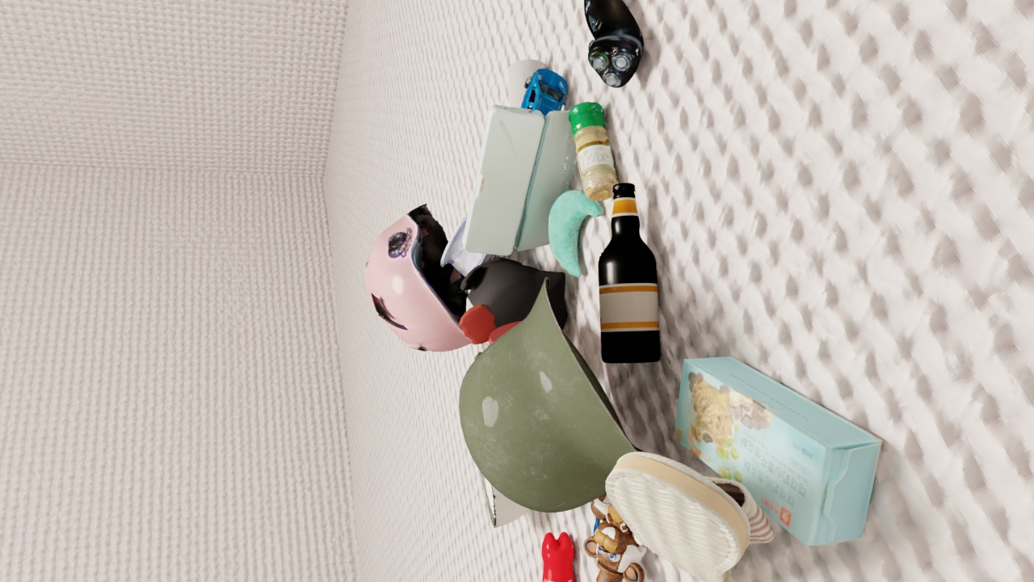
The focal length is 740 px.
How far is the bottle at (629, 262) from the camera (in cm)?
75.2
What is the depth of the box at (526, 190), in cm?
91.2
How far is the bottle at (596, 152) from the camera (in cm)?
84.0
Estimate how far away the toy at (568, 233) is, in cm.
90.9
